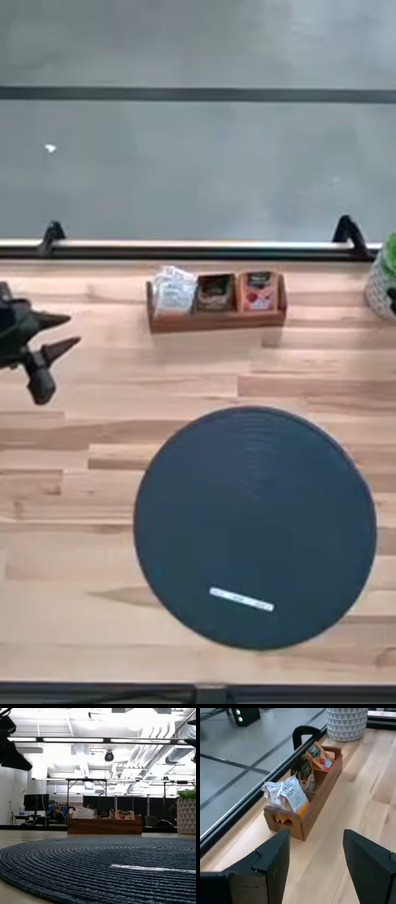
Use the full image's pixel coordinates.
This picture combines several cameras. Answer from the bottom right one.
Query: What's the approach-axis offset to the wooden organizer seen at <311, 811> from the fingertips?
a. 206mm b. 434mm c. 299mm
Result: a.
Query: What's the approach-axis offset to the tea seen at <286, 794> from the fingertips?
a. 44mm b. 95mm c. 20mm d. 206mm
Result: d.
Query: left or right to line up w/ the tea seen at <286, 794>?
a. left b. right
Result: a.
